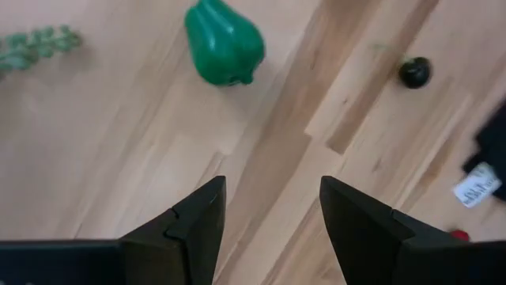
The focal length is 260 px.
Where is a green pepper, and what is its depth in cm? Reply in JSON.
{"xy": [224, 51], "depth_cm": 15.2}
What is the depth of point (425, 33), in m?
0.221
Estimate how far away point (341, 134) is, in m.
0.228
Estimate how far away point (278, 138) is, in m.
0.218
